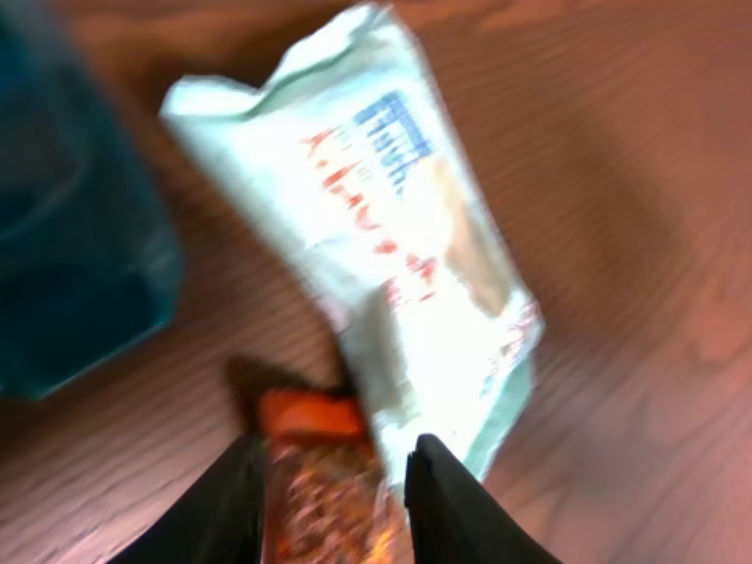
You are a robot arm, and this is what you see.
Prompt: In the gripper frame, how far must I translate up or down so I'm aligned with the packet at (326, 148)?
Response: up: 2.0 in

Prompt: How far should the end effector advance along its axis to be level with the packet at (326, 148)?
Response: 1.2 in

